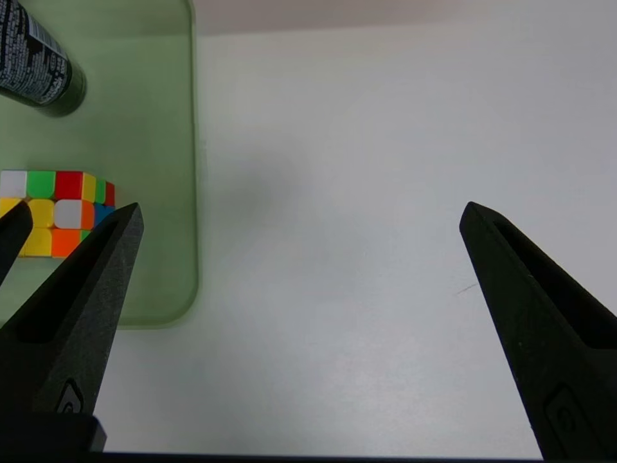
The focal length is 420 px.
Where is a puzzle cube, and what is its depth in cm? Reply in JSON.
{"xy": [68, 197], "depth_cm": 26.5}
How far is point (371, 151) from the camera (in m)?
0.319
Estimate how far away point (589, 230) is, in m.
0.311
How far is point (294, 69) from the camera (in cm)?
32.5
